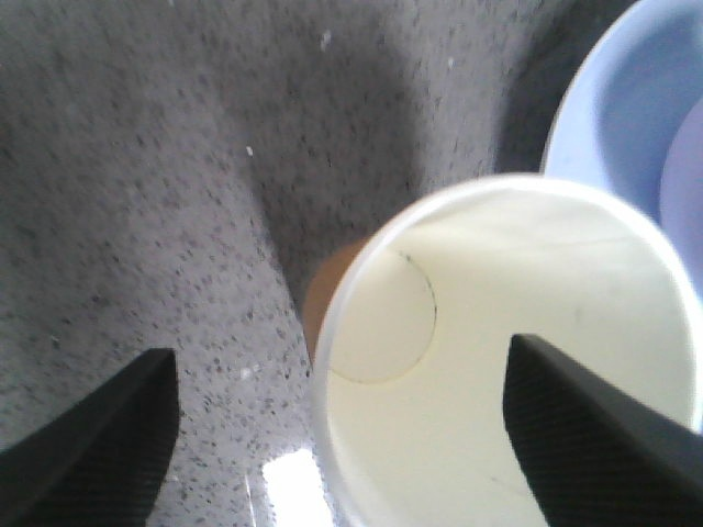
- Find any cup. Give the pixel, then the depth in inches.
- (526, 284), 6.4 inches
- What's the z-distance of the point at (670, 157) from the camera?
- 9.2 inches.
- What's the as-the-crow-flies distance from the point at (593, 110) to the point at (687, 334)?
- 5.7 inches.
